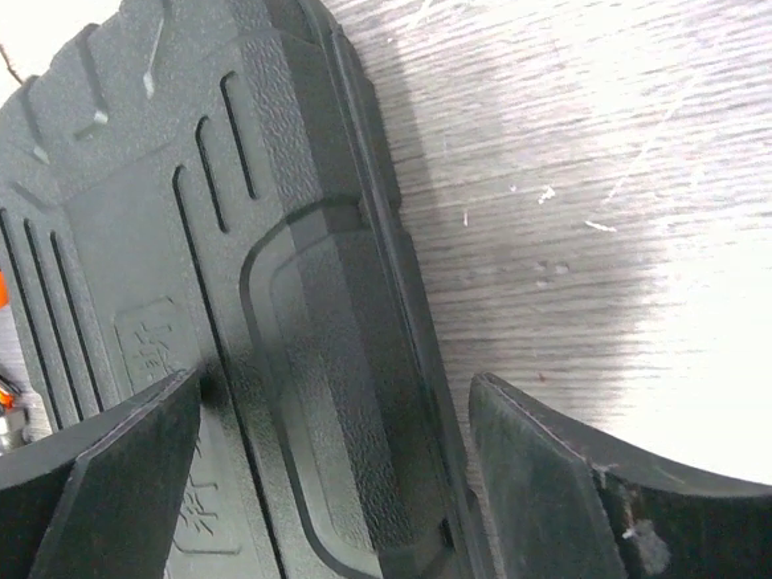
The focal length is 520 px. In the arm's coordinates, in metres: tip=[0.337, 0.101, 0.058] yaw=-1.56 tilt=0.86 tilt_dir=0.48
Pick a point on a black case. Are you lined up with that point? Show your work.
Black case: pixel (193, 200)
Spot straight below the gripper: (333, 382)
Error right in the picture ~ -0.029 m
Error up in the picture ~ 0.051 m
Picture right, in the arm's axes = (cos(yaw), sin(yaw)) = (cos(-1.56), sin(-1.56)) = (0.011, -1.000)
Picture up, in the arm's axes = (-sin(yaw), cos(yaw)) = (1.000, 0.011)
Move = error right * picture right + error up * picture up = -0.029 * (0.011, -1.000) + 0.051 * (1.000, 0.011) = (0.051, 0.030) m
Target = tip + move = (0.337, 0.101) + (0.051, 0.030) = (0.388, 0.131) m
Length of the move = sqrt(0.051**2 + 0.030**2) = 0.059 m
Lined up (within 0.02 m)? 0.059 >= 0.02, so no
